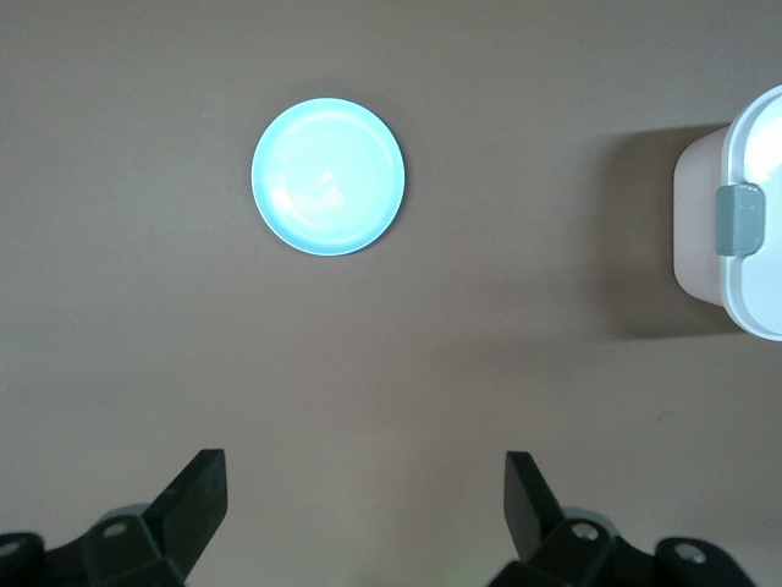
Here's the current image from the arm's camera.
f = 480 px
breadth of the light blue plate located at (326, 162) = 183 mm
